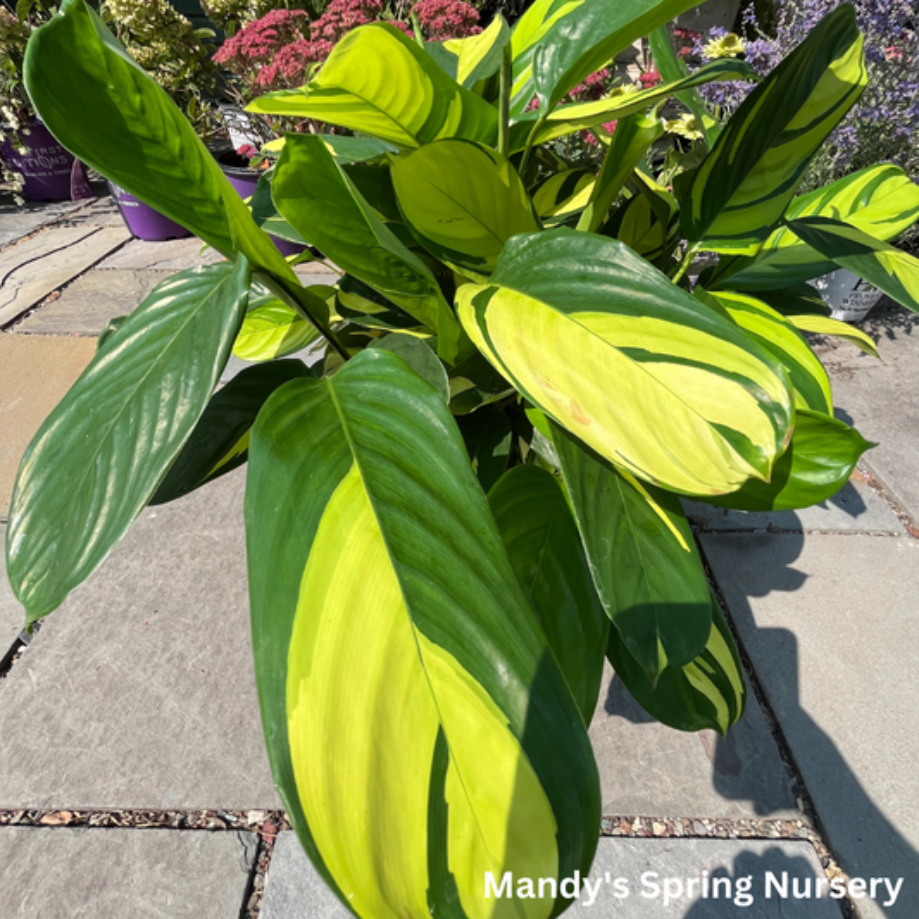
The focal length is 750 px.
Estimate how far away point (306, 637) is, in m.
0.46
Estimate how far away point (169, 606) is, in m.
1.18
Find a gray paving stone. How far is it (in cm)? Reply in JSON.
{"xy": [635, 880], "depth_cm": 86.0}
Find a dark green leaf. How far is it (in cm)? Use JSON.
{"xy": [118, 431], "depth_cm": 52.4}
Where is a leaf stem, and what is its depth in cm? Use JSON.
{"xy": [506, 102], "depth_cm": 65.8}
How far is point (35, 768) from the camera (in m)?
0.97
